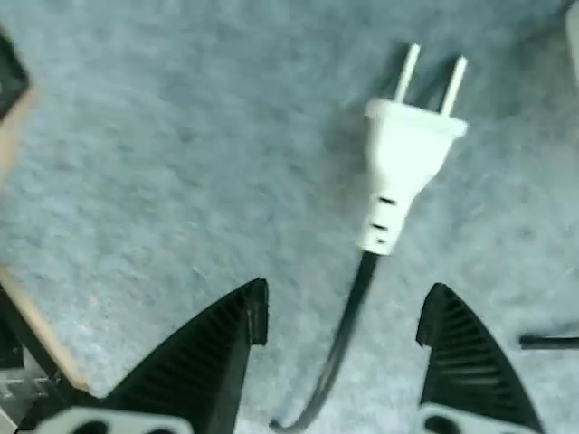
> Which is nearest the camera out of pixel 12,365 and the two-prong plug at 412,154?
The two-prong plug at 412,154
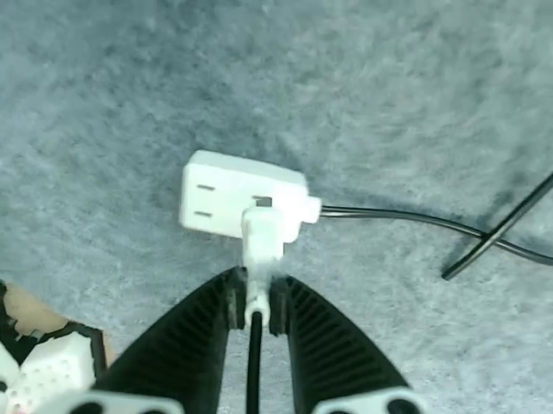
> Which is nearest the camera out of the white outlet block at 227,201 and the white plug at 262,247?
The white plug
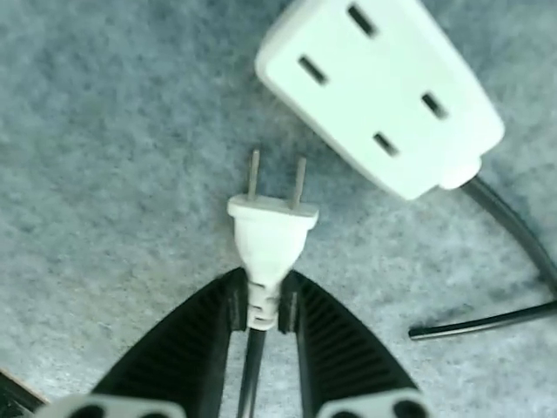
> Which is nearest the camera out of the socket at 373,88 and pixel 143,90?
The socket at 373,88
